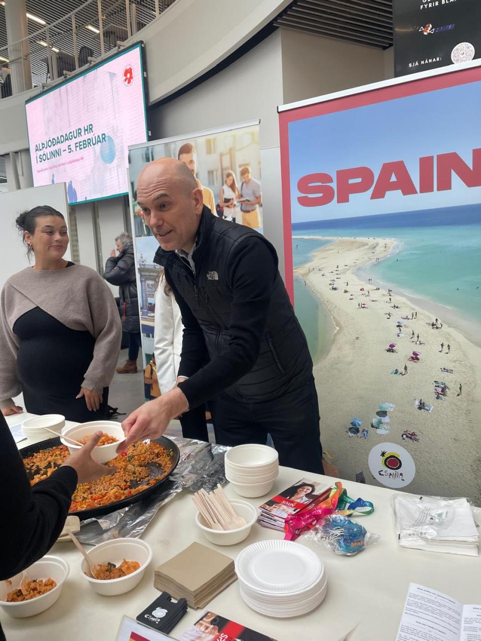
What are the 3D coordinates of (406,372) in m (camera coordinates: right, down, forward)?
(0.77, 0.24, 2.16)

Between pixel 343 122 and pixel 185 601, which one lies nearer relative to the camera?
pixel 185 601

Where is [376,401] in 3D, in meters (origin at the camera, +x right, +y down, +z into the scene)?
(0.66, 0.39, 2.27)

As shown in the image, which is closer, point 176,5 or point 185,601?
point 185,601

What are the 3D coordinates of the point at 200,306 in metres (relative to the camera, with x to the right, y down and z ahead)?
(-0.14, -0.05, 1.69)

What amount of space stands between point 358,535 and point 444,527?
0.20 metres

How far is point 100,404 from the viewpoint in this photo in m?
2.41

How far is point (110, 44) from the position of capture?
6.64 meters

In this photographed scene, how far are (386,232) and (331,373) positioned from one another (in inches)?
30.0

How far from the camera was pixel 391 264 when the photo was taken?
2180 millimetres

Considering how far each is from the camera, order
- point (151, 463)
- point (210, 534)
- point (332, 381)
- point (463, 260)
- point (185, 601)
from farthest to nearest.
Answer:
point (332, 381)
point (463, 260)
point (151, 463)
point (210, 534)
point (185, 601)

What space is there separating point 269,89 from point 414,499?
12.6ft

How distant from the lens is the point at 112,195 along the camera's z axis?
19.4ft

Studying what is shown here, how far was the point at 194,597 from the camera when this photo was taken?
0.85 metres

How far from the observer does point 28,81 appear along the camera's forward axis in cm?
795

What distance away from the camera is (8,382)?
236 centimetres

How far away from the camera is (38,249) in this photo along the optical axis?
7.63ft

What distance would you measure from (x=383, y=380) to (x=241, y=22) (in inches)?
130

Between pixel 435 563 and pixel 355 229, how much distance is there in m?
1.59

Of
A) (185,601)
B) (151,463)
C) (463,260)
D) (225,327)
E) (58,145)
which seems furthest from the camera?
(58,145)

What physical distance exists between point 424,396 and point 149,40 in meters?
4.94

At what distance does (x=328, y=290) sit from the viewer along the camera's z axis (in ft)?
7.80
